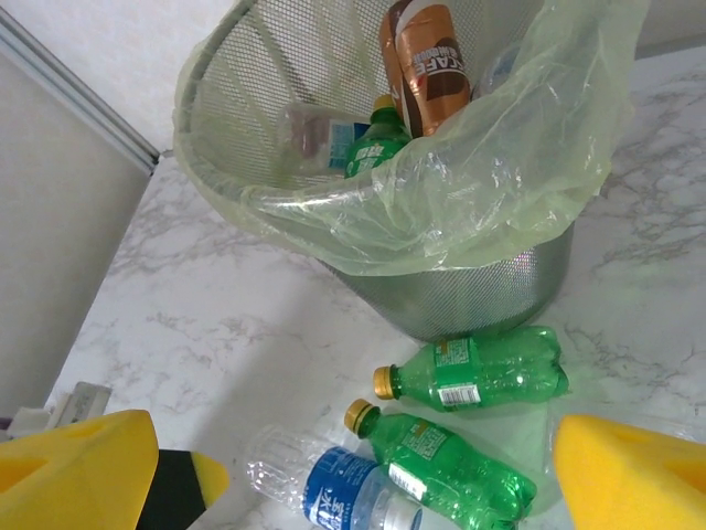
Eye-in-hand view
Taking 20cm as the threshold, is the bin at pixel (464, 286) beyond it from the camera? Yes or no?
Yes
